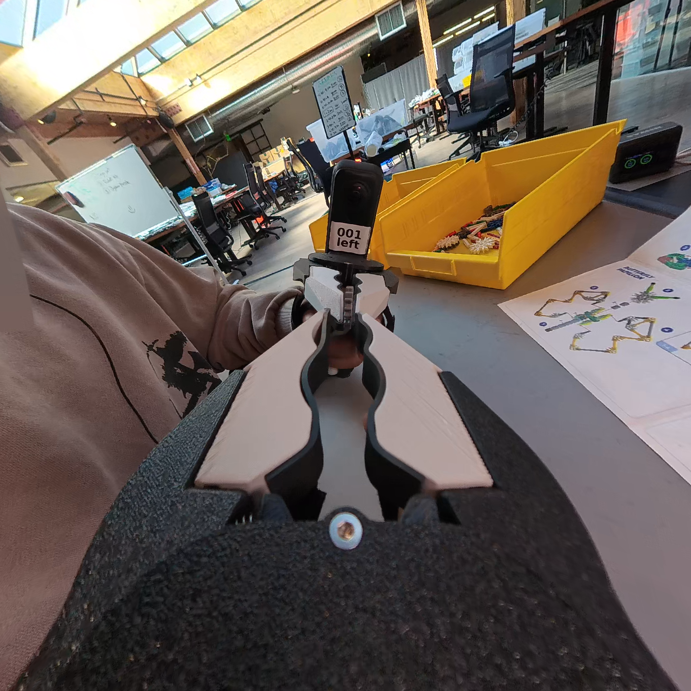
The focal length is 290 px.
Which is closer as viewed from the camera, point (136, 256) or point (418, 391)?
point (418, 391)

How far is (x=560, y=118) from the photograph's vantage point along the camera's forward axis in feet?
11.370

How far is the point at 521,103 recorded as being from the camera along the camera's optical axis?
140.96 inches

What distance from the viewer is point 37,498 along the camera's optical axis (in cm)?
16.7

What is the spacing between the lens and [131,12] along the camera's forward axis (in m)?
3.620

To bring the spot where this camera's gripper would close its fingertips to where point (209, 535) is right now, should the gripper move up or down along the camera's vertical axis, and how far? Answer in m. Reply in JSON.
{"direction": "down", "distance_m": 0.048}

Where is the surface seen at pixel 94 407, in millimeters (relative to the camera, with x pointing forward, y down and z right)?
(220, 47, -190)

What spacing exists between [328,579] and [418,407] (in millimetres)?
48

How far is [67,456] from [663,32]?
22.021 feet

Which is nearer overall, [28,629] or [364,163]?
[28,629]

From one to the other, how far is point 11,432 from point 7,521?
0.049 meters

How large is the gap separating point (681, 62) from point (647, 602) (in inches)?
247.41

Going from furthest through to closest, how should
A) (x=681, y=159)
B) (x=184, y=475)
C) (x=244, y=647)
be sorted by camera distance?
(x=681, y=159) → (x=184, y=475) → (x=244, y=647)

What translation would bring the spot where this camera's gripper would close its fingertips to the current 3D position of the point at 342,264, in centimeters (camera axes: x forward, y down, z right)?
(10.4, -5.7, -0.2)

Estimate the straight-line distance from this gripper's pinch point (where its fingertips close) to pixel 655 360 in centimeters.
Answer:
26.0

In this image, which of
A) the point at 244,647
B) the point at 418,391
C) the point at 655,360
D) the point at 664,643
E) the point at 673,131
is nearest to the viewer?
the point at 244,647

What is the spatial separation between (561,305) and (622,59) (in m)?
6.681

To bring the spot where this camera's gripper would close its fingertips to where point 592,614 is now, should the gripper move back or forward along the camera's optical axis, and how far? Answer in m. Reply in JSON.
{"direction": "back", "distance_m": 0.107}

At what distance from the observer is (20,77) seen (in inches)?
147.24

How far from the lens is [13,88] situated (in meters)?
3.779

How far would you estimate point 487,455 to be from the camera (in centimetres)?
6.9

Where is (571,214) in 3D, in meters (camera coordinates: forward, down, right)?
(0.399, -0.180, 0.311)

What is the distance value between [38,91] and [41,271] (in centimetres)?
616.5

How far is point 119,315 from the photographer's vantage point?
295 mm

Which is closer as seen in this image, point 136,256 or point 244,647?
point 244,647

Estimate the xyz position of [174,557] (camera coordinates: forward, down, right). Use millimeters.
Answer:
(49, 36, -29)

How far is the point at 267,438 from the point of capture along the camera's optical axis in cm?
7.3
